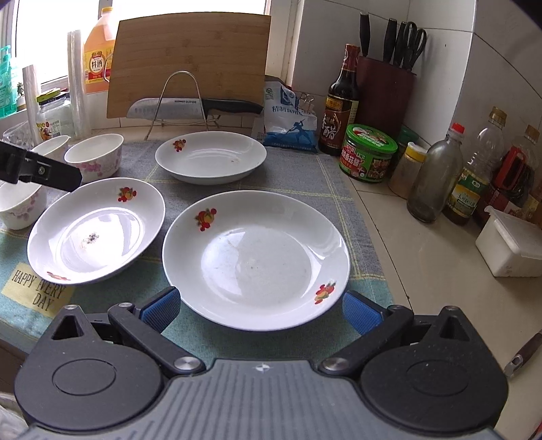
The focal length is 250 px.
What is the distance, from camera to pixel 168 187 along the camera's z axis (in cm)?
36.4

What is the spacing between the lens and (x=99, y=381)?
0.135ft

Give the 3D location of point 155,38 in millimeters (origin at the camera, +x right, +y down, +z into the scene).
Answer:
(-243, -438, 403)

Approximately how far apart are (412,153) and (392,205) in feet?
0.341

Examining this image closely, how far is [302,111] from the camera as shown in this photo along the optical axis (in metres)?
0.505

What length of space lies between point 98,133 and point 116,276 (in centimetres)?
52.8

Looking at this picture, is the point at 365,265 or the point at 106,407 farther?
the point at 365,265

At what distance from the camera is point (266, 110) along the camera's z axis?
501 millimetres

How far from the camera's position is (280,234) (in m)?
0.300

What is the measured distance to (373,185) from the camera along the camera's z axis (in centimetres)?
44.3

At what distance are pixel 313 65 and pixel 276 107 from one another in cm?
15.5

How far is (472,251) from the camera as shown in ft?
1.087

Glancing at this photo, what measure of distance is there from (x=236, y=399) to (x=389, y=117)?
581mm

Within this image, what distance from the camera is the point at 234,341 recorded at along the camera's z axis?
201 mm

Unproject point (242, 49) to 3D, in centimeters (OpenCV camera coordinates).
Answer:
(-4.7, -40.1, 44.4)

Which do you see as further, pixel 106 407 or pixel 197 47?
pixel 197 47

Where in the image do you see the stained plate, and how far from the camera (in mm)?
[95, 230], 269 mm

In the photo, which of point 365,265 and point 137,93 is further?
point 137,93
